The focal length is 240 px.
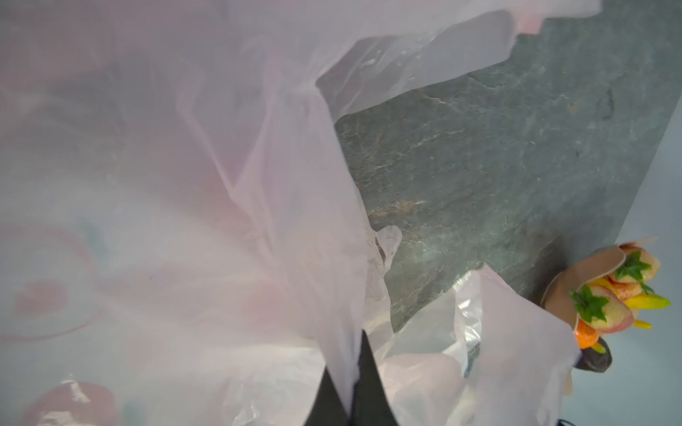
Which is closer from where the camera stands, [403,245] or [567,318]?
[403,245]

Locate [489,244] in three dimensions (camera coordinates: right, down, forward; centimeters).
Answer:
(17.1, 4.0, 28.3)

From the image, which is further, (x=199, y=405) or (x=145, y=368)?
(x=199, y=405)

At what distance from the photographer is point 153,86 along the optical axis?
0.12 meters

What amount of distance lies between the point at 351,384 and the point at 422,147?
0.577 feet

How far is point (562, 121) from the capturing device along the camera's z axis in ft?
0.89

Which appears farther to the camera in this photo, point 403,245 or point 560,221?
point 560,221

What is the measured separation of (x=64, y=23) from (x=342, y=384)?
17.1 centimetres

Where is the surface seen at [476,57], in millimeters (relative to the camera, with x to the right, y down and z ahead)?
(107, -116, 196)

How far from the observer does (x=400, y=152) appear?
0.19 m

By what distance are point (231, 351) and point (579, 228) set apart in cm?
49.4

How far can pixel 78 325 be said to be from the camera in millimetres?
135

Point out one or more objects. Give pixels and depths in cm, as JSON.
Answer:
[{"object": "fruits", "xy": [608, 298], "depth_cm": 28.3}]

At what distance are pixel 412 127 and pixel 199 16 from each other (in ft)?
0.48

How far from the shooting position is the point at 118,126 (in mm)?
118

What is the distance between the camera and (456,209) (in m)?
0.24

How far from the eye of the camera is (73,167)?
11.6 centimetres

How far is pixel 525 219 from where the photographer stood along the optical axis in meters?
0.30
